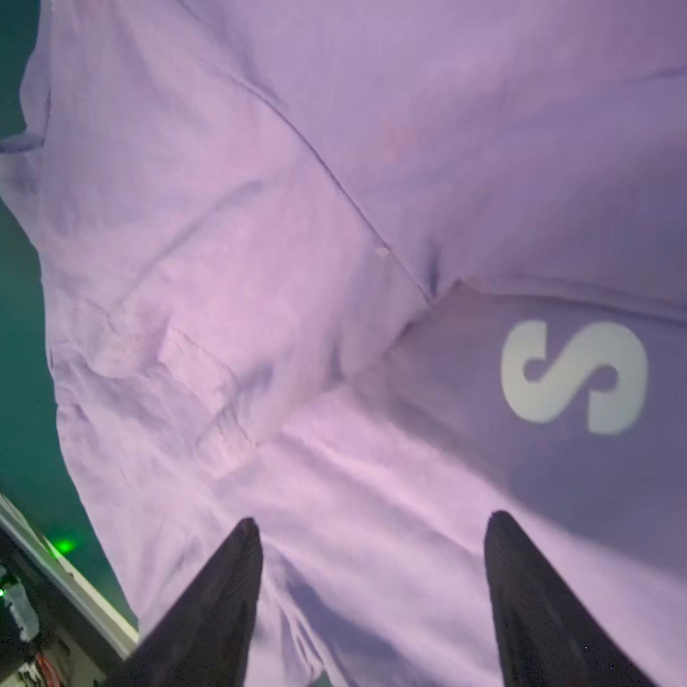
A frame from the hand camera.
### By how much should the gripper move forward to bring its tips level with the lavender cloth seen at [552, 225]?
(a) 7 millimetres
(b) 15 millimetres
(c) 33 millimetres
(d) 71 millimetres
c

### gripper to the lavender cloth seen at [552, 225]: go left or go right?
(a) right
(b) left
a

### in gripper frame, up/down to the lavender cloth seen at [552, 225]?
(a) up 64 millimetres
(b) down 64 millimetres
a

